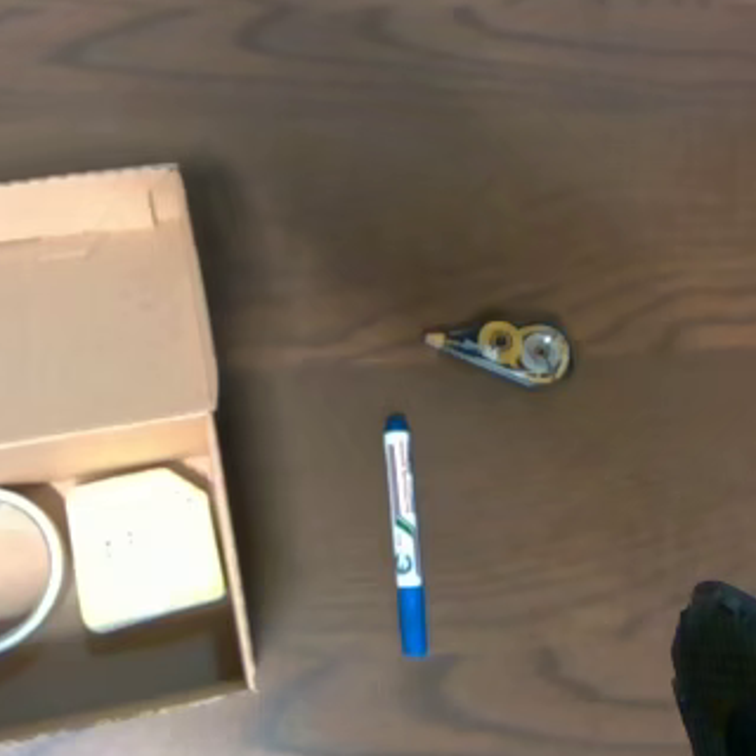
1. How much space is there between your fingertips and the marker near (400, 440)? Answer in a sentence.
The marker near (400, 440) is 38.3 cm away.
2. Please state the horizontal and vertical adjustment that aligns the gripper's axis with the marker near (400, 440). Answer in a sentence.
You'd move 6.2 cm to the right and 16.7 cm down.
